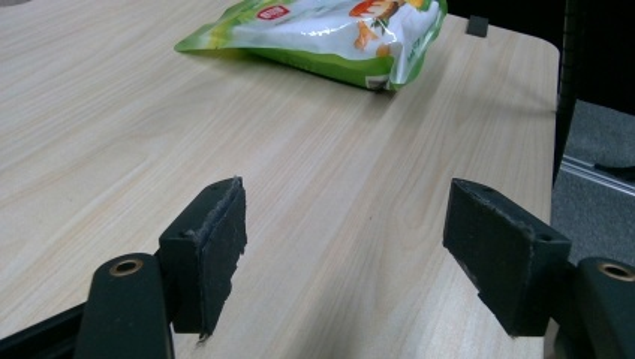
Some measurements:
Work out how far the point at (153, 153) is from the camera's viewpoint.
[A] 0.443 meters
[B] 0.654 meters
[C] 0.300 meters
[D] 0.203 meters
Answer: D
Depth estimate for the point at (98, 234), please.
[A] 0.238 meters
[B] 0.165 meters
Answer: B
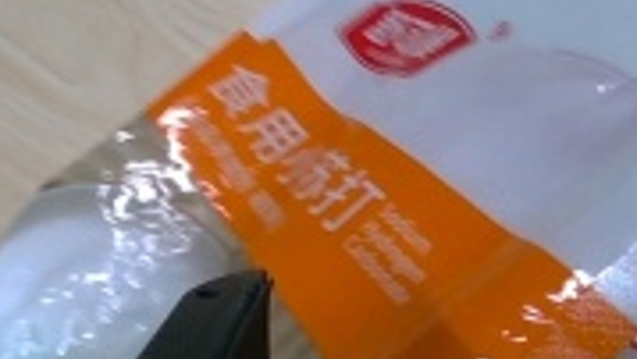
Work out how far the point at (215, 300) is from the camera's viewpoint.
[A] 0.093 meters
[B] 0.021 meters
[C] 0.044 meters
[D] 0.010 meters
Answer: A
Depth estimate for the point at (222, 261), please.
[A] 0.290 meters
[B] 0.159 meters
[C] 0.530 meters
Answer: B
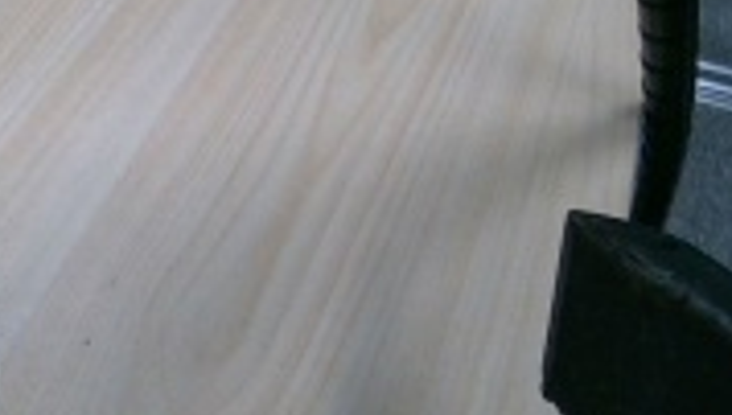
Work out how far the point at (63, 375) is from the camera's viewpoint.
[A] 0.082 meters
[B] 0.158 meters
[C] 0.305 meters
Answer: B
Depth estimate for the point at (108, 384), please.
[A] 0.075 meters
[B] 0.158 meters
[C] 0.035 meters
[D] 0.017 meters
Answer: B
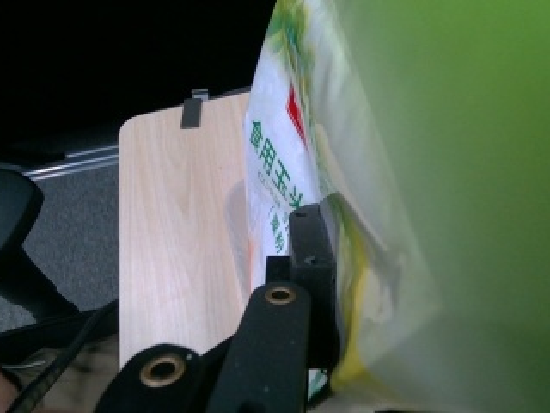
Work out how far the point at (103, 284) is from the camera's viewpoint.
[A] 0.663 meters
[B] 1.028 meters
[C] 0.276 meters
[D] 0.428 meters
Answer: B
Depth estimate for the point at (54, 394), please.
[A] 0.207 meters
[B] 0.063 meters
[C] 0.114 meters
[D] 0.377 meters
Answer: D
